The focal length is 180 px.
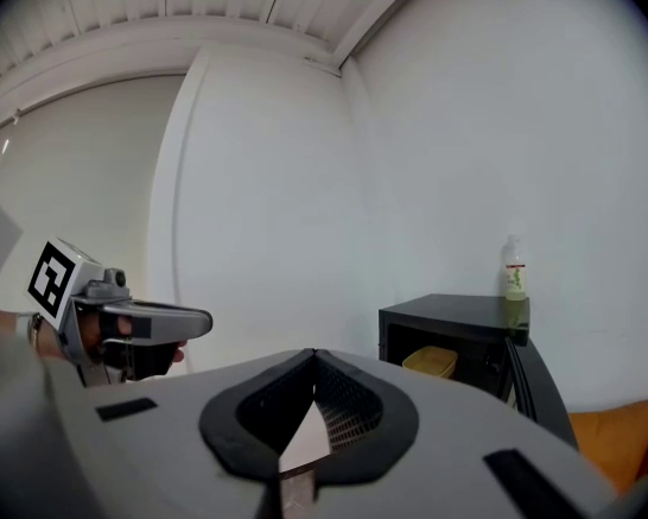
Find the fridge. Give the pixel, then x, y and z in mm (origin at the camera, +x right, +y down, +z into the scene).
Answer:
[467, 329], at (303, 145, 307)

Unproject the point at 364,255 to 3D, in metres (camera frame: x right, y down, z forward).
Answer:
(0.215, -0.019, 0.931)

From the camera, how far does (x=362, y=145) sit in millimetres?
959

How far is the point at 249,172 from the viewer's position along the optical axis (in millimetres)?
691

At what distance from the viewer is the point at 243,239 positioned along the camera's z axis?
0.660 metres

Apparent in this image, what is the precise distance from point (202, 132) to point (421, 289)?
118.7 centimetres

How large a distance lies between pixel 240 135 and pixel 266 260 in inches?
23.08

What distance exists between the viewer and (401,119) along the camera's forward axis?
2.440ft

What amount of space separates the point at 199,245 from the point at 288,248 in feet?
1.148

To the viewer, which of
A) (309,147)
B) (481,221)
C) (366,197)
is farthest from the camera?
(366,197)

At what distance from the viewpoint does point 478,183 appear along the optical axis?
511mm

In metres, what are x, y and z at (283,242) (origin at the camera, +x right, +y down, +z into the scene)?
(-0.170, -0.070, 0.734)

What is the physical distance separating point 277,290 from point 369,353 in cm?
61.7

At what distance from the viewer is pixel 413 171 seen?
73.5cm

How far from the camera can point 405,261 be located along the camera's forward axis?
2.602 ft

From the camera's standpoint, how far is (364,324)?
0.894m

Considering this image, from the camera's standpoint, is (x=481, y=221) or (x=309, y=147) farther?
(x=309, y=147)

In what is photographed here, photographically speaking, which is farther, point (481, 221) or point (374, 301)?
point (374, 301)
